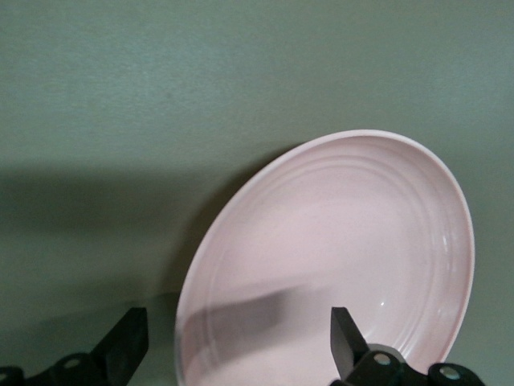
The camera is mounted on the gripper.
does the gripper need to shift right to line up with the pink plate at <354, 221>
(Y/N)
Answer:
Y
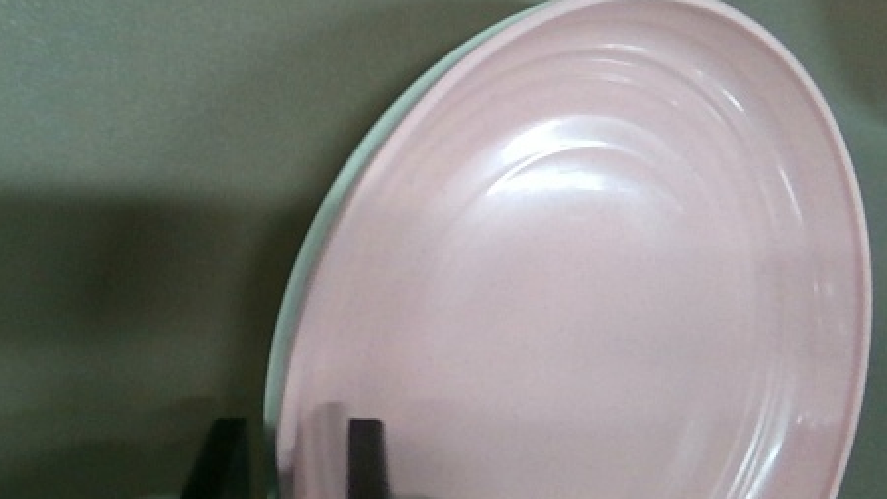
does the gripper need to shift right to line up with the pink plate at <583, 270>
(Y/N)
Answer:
Y
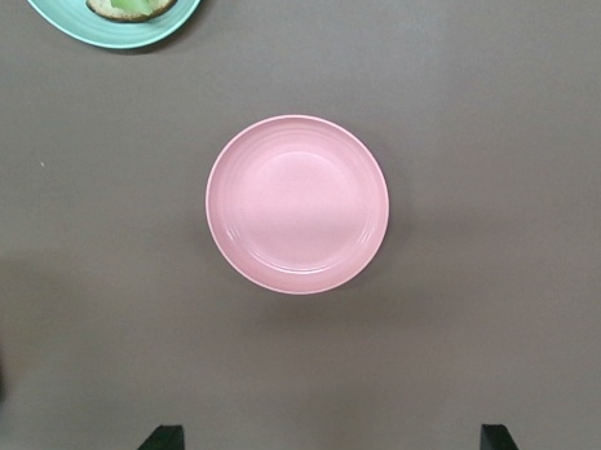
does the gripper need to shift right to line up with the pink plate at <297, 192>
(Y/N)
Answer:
N
